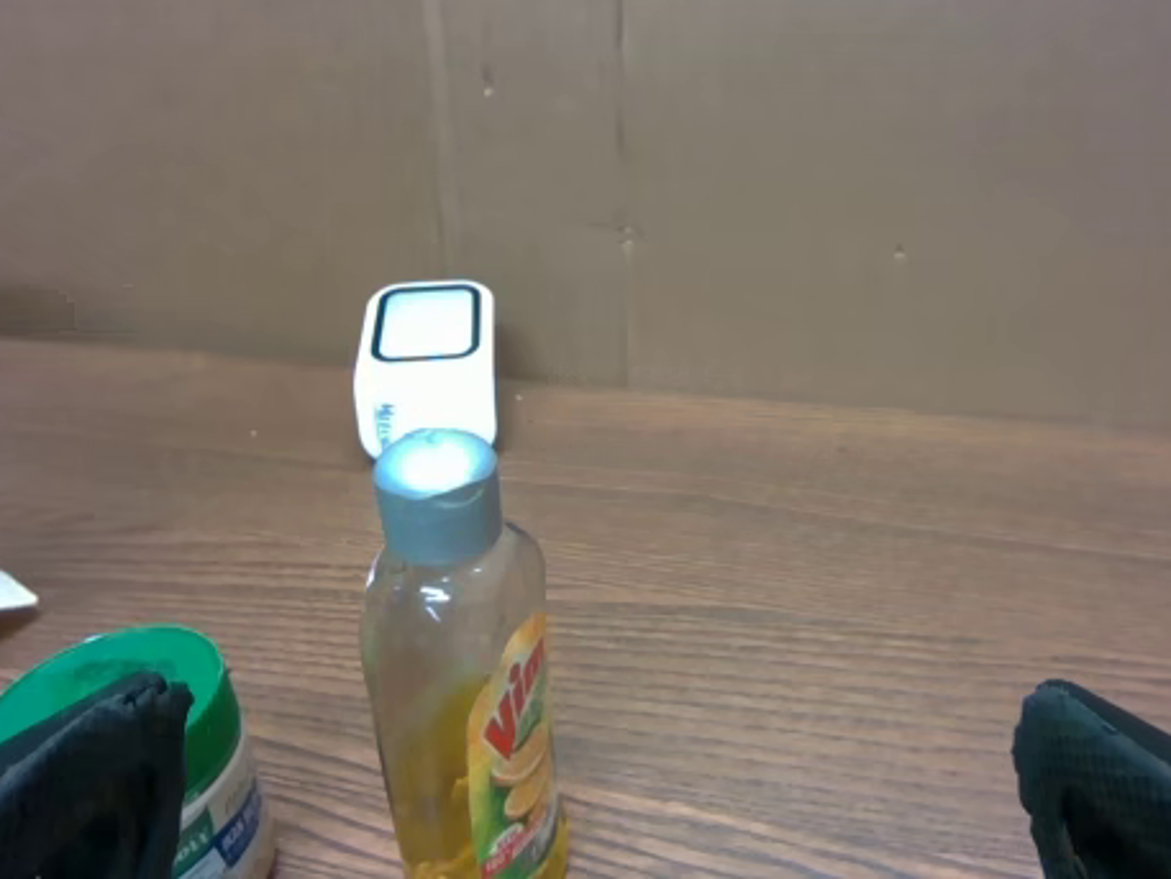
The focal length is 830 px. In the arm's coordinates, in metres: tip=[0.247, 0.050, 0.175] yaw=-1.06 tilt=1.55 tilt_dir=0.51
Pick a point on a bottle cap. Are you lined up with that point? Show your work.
Bottle cap: pixel (436, 483)
Where the gripper would land if lowered straight down: below the image
Gap right in the image ≈ -0.046 m
Gap up in the image ≈ 0.105 m
Image right, in the arm's axes = (cos(yaw), sin(yaw)) = (cos(-1.06), sin(-1.06)) = (0.489, -0.872)
Image up, in the arm's axes = (-sin(yaw), cos(yaw)) = (0.872, 0.489)
Move = gap right × image right + gap up × image up = -0.046 × (0.489, -0.872) + 0.105 × (0.872, 0.489) = (0.069, 0.091) m
Goal = tip + move = (0.247, 0.050) + (0.069, 0.091) = (0.316, 0.141) m
Distance to move = √(0.069² + 0.091²) = 0.114 m
Lined up (within 0.02 m)? 0.114 ≥ 0.02, so no
